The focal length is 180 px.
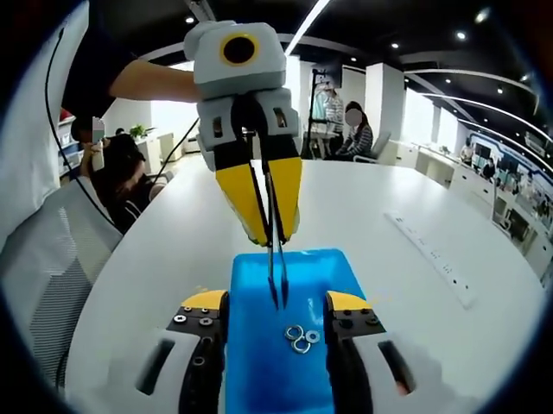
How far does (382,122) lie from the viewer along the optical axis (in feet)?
10.076

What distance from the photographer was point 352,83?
10.682ft

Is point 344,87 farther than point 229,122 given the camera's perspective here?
Yes

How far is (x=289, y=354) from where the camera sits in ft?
0.449

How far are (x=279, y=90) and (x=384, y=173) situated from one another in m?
0.702

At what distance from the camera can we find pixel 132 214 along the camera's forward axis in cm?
73.8

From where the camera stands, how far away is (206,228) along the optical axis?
1.049 feet

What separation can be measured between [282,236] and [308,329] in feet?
0.425

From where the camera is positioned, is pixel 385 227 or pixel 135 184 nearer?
pixel 385 227

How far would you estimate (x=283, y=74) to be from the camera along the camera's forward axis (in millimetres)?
122

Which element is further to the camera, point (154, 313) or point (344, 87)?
point (344, 87)

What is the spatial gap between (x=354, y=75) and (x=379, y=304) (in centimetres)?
482.3

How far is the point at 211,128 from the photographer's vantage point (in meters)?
0.120

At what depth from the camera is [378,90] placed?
9.138ft

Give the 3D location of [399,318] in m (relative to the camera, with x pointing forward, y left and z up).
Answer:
(0.158, -0.149, -0.131)

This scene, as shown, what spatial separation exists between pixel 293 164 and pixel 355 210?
323mm

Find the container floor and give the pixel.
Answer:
(259, 371)

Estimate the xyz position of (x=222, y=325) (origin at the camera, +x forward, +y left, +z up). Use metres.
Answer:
(0.074, 0.027, -0.056)
